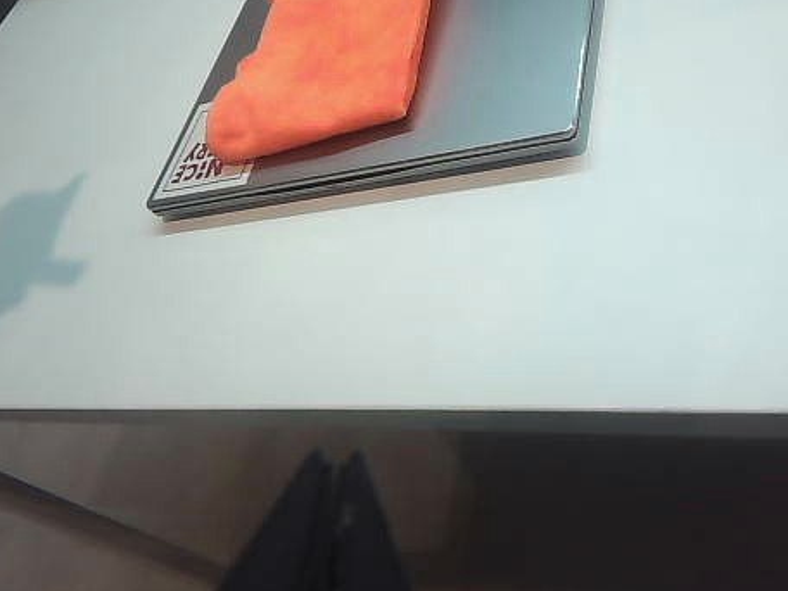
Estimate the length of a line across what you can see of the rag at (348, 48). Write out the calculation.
True size ≈ 16.4 cm
Endpoints: (209, 111), (430, 12)
Size in pixels = √((430 − 209)² + (111 − 12)²) = 242 px
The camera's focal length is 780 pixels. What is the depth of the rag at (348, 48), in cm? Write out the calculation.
Distance from the camera = focal length × true size ÷ size in pixels = 780 × 16.4 ÷ 242 = 52.9 cm
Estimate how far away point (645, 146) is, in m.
0.390
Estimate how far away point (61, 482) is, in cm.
166.6
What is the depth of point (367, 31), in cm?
51.8
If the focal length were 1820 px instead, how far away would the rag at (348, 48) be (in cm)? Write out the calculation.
Distance from the camera = focal length × true size ÷ size in pixels = 1820 × 16.4 ÷ 242 = 123.3 cm
